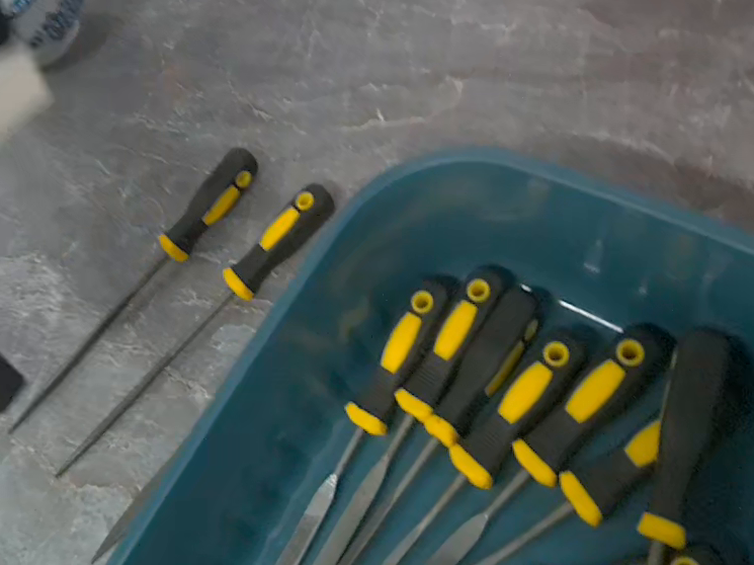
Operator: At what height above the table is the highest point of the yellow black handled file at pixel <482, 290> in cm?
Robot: ~1.8 centimetres
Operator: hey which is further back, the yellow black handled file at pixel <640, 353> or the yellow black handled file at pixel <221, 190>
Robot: the yellow black handled file at pixel <221, 190>
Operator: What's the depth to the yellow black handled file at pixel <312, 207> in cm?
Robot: ~31.4 centimetres
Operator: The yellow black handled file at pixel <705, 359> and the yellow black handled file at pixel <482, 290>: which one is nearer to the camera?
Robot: the yellow black handled file at pixel <705, 359>
